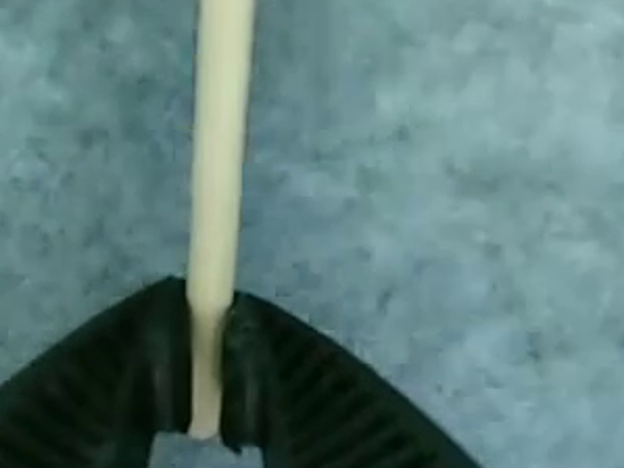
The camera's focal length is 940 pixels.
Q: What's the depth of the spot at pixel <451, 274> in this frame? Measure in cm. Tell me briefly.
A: Close to 13.4cm.
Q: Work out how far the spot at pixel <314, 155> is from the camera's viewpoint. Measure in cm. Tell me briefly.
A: Roughly 12.4cm.
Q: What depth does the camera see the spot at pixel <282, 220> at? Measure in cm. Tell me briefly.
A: Roughly 13.0cm.
